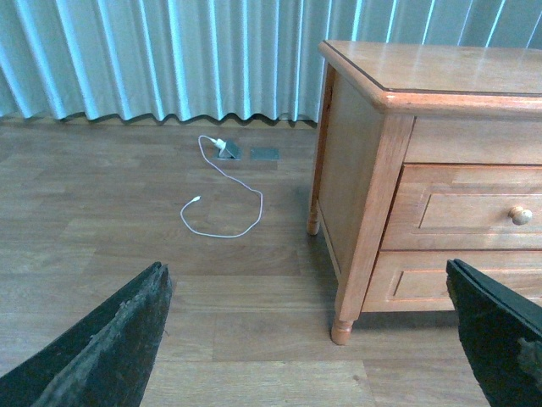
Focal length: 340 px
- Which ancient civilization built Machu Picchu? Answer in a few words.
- The Inca
- What's the distance to point column 483, row 115 from the camera position?
- approx. 0.396 m
- how far is the floor socket near column 229, row 150 from the drawer near column 474, row 212 in real life
- approx. 1.124 m
- If I'm looking through this camera, how far away is the floor socket near column 229, row 150?
- approx. 1.476 m
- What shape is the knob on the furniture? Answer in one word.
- Round
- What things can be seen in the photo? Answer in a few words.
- Wooden cabinet, white cable, floor sockets, curtain, wooden floor, gripper fingers
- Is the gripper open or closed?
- The gripper is open.
